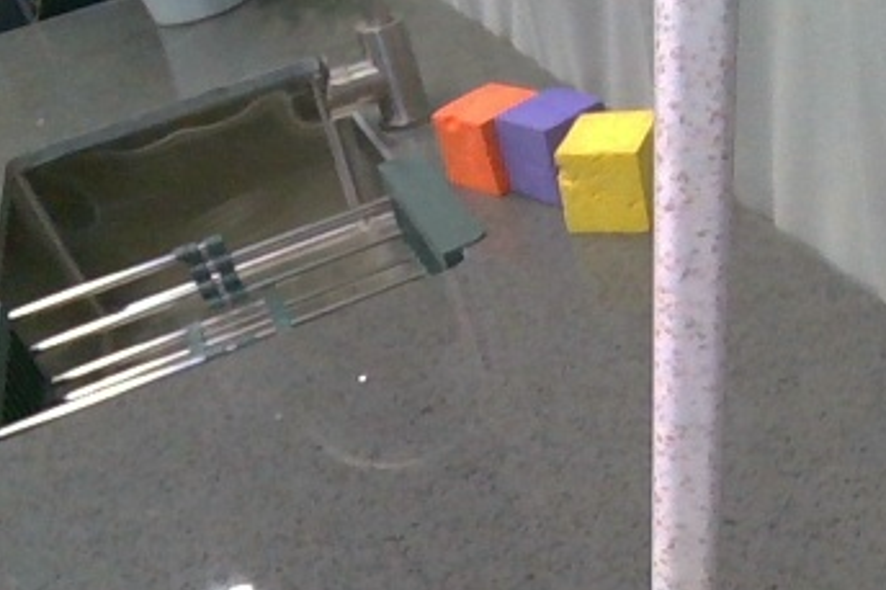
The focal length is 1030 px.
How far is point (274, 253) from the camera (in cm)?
84.1
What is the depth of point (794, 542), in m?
0.45
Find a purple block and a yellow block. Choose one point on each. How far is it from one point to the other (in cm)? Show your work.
Purple block: at (534, 124), depth ≈ 74.1 cm
Yellow block: at (603, 161), depth ≈ 68.4 cm
Offset across the image ≈ 6.3 cm
Depth offset = 74.1 - 68.4 = 5.7 cm
Distance = sqrt(offset across the image^2 + depth offset^2) = sqrt(6.3^2 + 5.7^2) = 8.5 cm
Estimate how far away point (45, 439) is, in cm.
66.0
